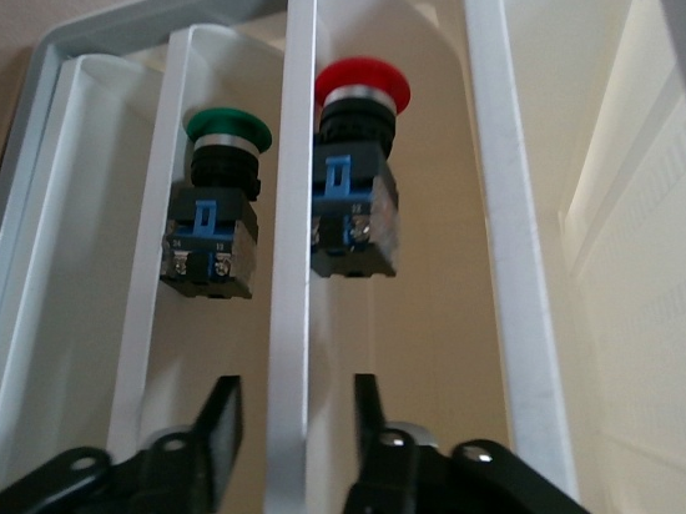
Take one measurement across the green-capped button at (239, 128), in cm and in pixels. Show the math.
True size ≈ 3.5 cm
Edge pixels: (190, 121), (271, 134)
Size in pixels = √((271 − 190)² + (134 − 121)²) = 82 px
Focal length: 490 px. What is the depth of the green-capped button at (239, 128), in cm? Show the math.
Depth = focal length × true size ÷ size in pixels = 490 × 3.5 ÷ 82 = 20.9 cm
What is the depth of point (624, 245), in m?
0.28
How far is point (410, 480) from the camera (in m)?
0.10
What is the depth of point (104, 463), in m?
0.11
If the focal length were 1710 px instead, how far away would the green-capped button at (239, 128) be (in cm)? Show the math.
Depth = focal length × true size ÷ size in pixels = 1710 × 3.5 ÷ 82 = 73.0 cm
